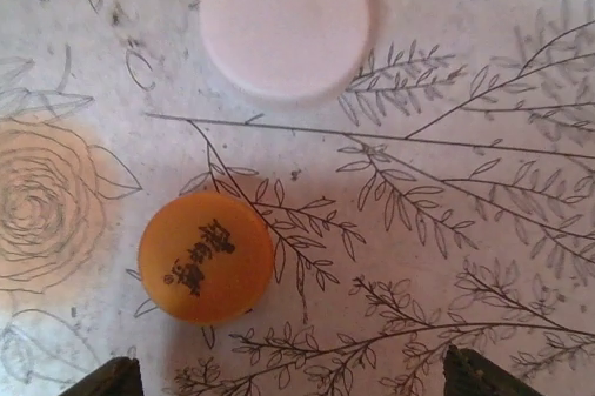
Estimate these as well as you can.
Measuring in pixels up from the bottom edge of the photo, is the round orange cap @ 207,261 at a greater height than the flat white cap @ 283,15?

no

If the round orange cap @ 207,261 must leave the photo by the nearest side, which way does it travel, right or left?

left

